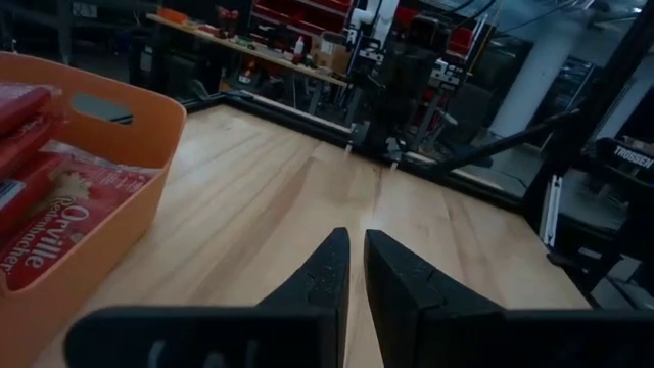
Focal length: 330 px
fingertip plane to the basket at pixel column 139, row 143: 22 cm
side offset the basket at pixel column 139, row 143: Left 20 cm
